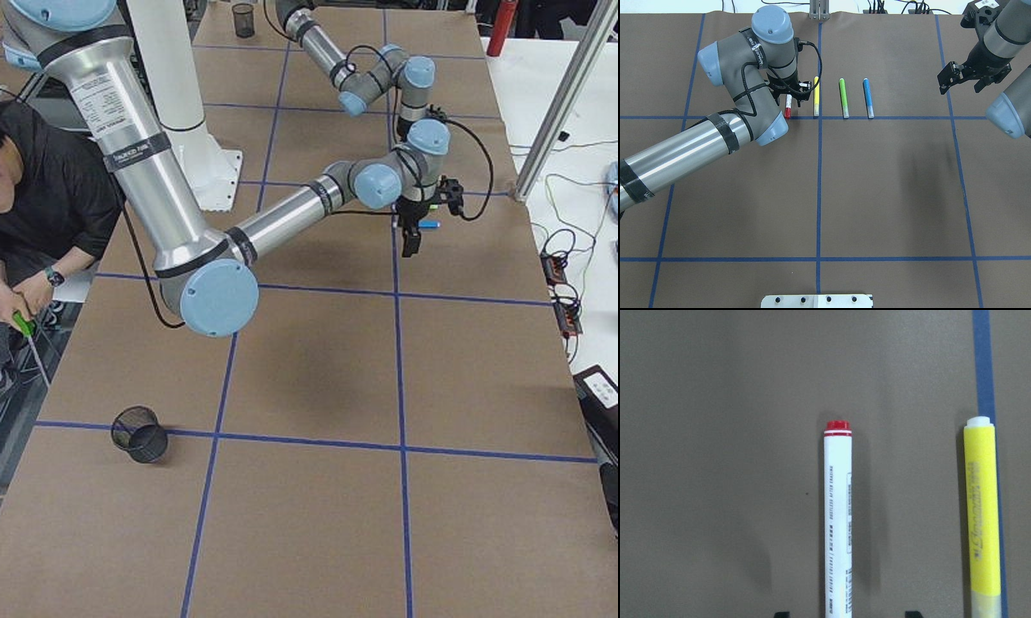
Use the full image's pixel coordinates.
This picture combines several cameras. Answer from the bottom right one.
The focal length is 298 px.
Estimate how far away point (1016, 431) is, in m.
0.175
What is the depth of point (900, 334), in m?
0.177
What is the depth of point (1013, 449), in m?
0.175
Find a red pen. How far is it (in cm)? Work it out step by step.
Location: (838, 522)
Edge pixels: (824, 519), (851, 519)
Size in pixels = 851 - 824 = 27 px
True size ≈ 1.5 cm
Distance from the camera = focal length × true size / size in pixels = 298 × 1.5 / 27 = 16.6 cm
